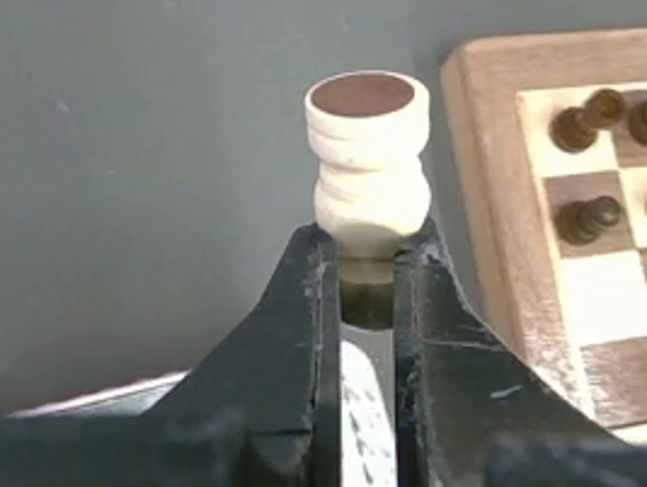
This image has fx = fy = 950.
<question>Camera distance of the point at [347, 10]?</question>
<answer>36.0 cm</answer>
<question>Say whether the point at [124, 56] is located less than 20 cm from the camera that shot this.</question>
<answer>no</answer>
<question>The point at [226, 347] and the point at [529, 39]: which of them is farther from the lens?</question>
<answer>the point at [529, 39]</answer>
